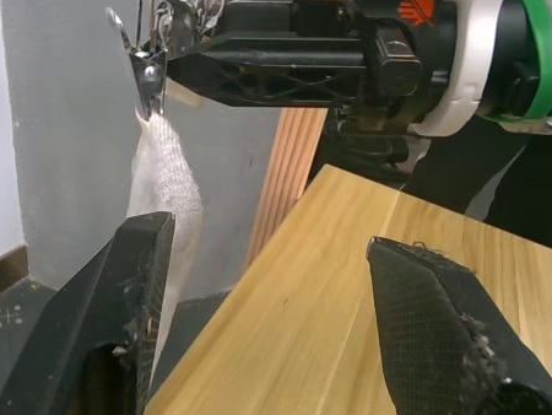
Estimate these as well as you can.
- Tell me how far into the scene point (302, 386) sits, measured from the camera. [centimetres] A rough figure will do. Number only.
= 32
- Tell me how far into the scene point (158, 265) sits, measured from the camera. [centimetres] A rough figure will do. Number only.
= 8
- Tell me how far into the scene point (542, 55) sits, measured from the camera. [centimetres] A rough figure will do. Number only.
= 17
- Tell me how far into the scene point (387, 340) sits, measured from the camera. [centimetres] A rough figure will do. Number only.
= 9
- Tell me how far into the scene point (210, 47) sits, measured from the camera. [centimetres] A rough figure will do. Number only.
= 16
